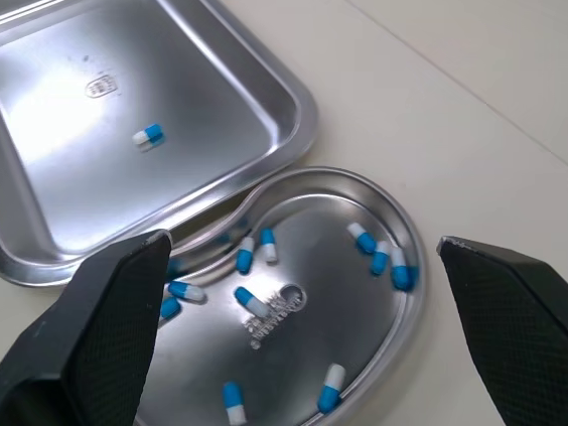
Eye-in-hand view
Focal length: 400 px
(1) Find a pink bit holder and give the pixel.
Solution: not in frame
(2) How much deeper does pixel 224,137 sit in the image than pixel 547,267?
Solution: ~0.193m
(3) Distance of pixel 378,177 relative to pixel 267,347?
Solution: ~0.124m
